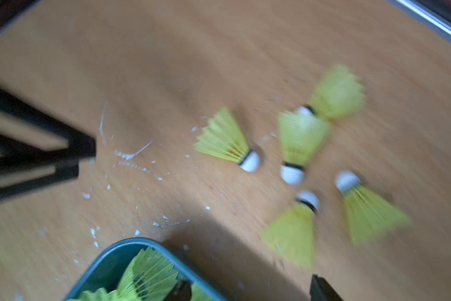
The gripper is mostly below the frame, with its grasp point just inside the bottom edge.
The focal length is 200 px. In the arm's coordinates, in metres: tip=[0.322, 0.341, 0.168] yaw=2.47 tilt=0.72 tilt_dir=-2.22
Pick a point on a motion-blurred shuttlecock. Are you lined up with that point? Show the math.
Motion-blurred shuttlecock: pixel (289, 236)
Where the gripper would land if lowered straight down: (246, 254)
Error right in the image ≈ 0.050 m
Error up in the image ≈ 0.021 m
Image right, in the arm's axes = (cos(yaw), sin(yaw)) = (cos(2.47), sin(2.47)) = (-0.783, 0.622)
Image up, in the arm's axes = (-sin(yaw), cos(yaw)) = (-0.622, -0.783)
Move = error right × image right + error up × image up = 0.050 × (-0.783, 0.622) + 0.021 × (-0.622, -0.783) = (-0.052, 0.015) m
Goal = tip + move = (0.322, 0.341) + (-0.052, 0.015) = (0.270, 0.356) m
Length of the move = √((-0.052)² + 0.015²) = 0.054 m
Lined up (within 0.02 m)? 0.054 ≥ 0.02, so no
